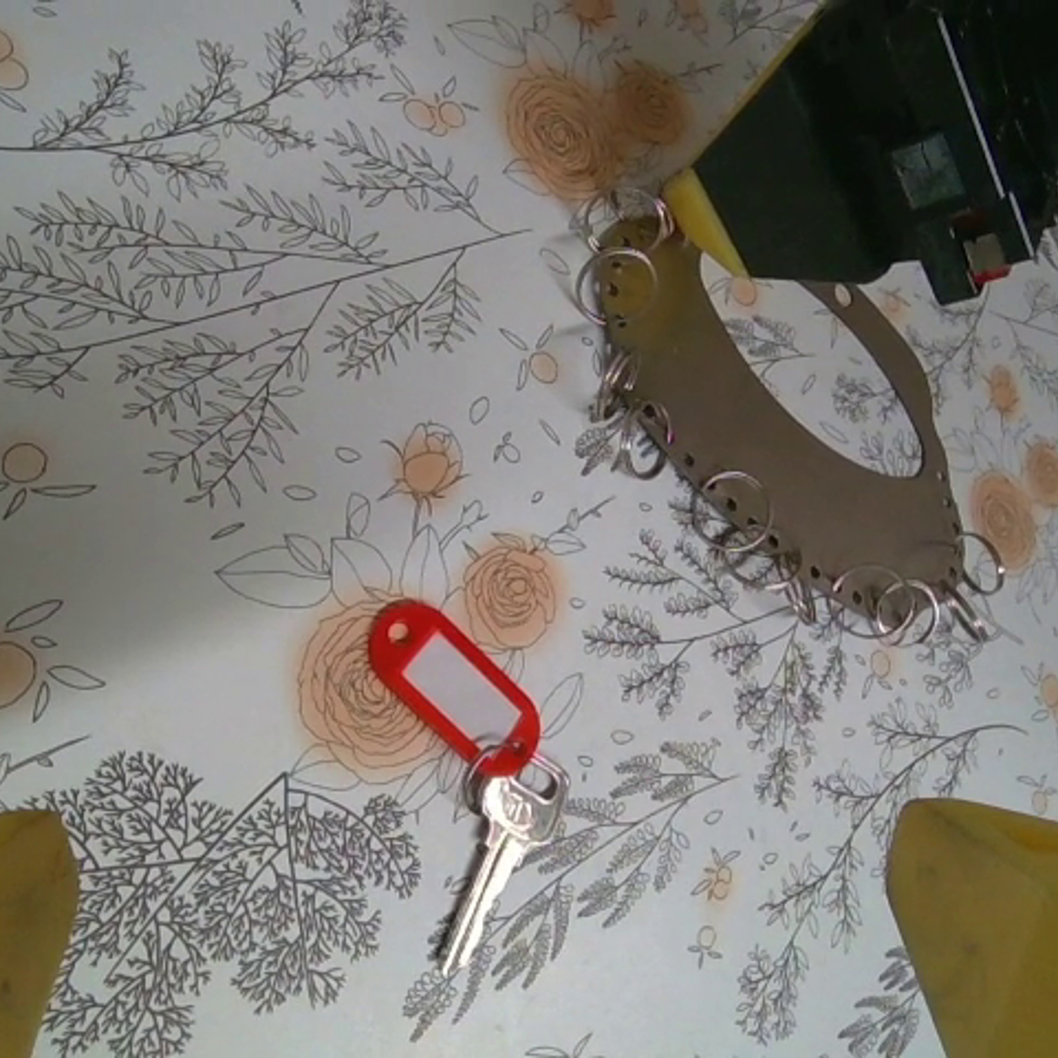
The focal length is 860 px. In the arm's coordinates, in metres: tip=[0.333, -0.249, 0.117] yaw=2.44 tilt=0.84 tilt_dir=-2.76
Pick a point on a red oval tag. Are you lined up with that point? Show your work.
Red oval tag: pixel (452, 688)
Spot straight below the gripper: (254, 808)
Error right in the image ≈ 0.045 m
Error up in the image ≈ 0.026 m
Image right, in the arm's axes = (cos(yaw), sin(yaw)) = (cos(2.44), sin(2.44)) = (-0.764, 0.645)
Image up, in the arm's axes = (-sin(yaw), cos(yaw)) = (-0.645, -0.764)
Move = error right × image right + error up × image up = 0.045 × (-0.764, 0.645) + 0.026 × (-0.645, -0.764) = (-0.051, 0.009) m
Target = tip + move = (0.333, -0.249) + (-0.051, 0.009) = (0.282, -0.240) m
Distance to move = √((-0.051)² + 0.009²) = 0.052 m
Lined up (within 0.02 m)? 0.052 ≥ 0.02, so no
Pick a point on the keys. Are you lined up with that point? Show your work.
Keys: pixel (501, 849)
Spot straight below the gripper: (254, 808)
Error right in the image ≈ 0.059 m
Error up in the image ≈ -0.011 m
Image right, in the arm's axes = (cos(yaw), sin(yaw)) = (cos(2.44), sin(2.44)) = (-0.764, 0.645)
Image up, in the arm's axes = (-sin(yaw), cos(yaw)) = (-0.645, -0.764)
Move = error right × image right + error up × image up = 0.059 × (-0.764, 0.645) + (-0.011) × (-0.645, -0.764) = (-0.038, 0.046) m
Target = tip + move = (0.333, -0.249) + (-0.038, 0.046) = (0.295, -0.203) m
Distance to move = √((-0.038)² + 0.046²) = 0.060 m
Lined up (within 0.02 m)? 0.060 ≥ 0.02, so no
